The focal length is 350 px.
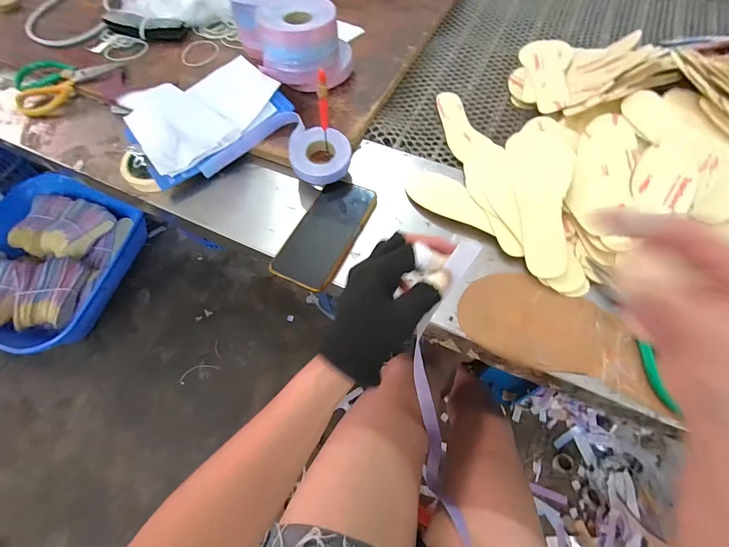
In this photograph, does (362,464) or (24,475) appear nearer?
(362,464)

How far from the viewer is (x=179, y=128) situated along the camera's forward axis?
19.55 inches

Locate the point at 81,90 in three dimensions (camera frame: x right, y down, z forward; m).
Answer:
(-0.476, -0.308, 0.594)

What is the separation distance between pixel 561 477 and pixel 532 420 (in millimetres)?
144

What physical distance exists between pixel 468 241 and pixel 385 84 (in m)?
0.311

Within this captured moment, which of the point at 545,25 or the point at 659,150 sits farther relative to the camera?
the point at 545,25

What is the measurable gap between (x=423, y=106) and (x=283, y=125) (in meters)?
0.251

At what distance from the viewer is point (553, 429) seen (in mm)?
979

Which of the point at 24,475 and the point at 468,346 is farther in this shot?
the point at 24,475

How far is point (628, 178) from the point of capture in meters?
0.433

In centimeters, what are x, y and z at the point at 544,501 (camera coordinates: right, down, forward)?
(45.5, 57.8, 89.4)

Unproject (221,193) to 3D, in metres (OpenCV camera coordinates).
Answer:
(-0.204, -0.114, 0.504)

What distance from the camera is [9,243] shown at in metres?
1.197

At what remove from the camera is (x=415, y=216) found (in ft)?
1.531

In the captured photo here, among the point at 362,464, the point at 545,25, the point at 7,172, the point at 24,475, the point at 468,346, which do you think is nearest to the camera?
the point at 468,346

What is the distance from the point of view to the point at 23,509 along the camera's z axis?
40.43 inches

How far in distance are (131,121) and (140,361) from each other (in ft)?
2.904

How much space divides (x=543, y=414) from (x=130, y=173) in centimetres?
111.4

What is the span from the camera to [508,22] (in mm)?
729

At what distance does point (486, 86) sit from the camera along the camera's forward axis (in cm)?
63.2

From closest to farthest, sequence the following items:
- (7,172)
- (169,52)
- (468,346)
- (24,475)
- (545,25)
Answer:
(468,346)
(169,52)
(545,25)
(24,475)
(7,172)

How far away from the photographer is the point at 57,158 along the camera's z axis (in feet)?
1.751

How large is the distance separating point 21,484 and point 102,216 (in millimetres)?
848
